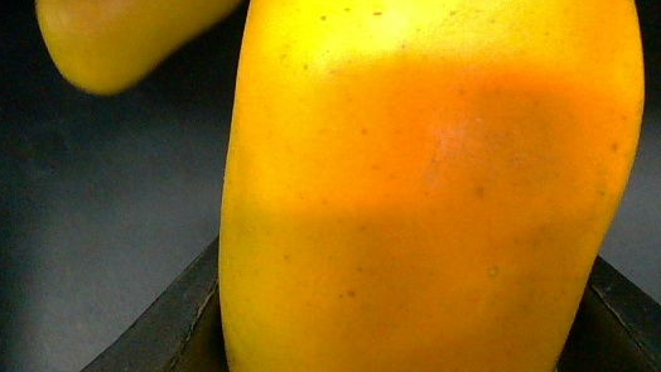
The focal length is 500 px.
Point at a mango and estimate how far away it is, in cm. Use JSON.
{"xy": [428, 146], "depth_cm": 6.0}
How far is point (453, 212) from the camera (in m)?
0.061
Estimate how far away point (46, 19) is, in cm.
16.4
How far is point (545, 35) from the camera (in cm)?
6.1
